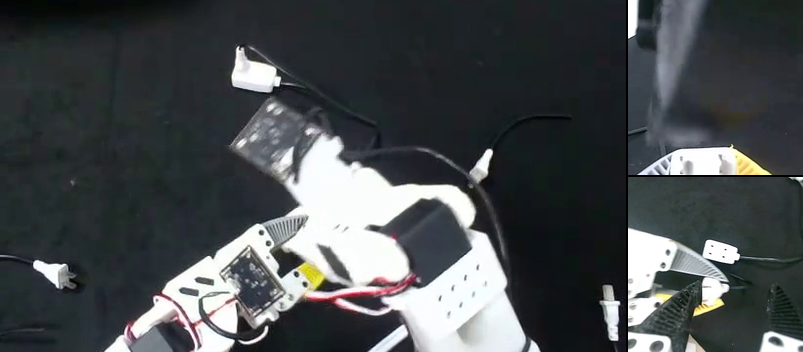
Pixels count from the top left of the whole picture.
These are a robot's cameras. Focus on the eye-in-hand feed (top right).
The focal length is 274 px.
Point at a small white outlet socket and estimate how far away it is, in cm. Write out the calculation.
Location: (703, 168)
Opposite edges: (669, 169), (735, 167)
Span in the image = sqrt((735 - 669)^2 + (169 - 167)^2) = 66 px
Actual span ≈ 2.6 cm
Distance from the camera = focal length * actual span / span in the image = 274 * 2.6 / 66 = 10.8 cm
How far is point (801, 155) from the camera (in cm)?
26.3
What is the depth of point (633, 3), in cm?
90.5
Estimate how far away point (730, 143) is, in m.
0.29
